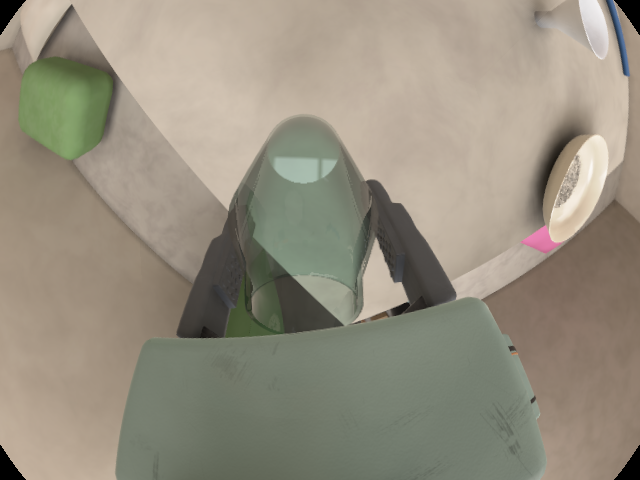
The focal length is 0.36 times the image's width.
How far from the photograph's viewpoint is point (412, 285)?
7.1 centimetres

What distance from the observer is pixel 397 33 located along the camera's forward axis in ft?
0.601

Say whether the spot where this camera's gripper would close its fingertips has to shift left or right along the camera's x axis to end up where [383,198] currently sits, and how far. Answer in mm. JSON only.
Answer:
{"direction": "right", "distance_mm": 38}

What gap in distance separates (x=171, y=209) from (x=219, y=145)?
0.927 meters

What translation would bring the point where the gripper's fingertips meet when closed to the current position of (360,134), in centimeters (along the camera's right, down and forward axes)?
(6.1, -11.2, 13.7)

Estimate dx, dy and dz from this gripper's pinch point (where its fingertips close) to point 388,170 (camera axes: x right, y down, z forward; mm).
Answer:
(106, -74, 171)

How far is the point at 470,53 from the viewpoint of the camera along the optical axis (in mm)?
188

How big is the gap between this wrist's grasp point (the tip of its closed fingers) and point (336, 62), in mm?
200

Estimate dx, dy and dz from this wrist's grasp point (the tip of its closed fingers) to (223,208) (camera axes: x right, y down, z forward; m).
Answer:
(-0.440, -0.123, 0.861)

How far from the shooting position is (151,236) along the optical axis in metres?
1.054

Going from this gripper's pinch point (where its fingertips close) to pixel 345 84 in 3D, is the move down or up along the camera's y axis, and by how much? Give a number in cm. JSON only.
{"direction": "up", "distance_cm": 16.1}

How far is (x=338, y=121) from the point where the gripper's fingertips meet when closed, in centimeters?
17.9

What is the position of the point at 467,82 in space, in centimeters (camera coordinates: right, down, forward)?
(20.4, -21.7, 21.6)

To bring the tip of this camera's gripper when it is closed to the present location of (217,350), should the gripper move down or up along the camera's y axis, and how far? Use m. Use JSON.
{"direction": "down", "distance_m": 0.047}

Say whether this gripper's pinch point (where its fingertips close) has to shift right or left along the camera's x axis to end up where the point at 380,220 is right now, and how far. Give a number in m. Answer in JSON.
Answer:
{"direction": "right", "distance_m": 0.034}

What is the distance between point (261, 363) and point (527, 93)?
0.473 meters

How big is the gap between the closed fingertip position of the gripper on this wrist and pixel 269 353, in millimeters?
104

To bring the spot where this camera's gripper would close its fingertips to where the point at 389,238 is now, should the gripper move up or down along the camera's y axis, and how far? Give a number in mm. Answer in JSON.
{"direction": "down", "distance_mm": 23}

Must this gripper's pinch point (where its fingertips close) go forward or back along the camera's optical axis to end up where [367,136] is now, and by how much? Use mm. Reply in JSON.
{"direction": "forward", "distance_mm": 139}

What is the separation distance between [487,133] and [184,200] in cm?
113.2
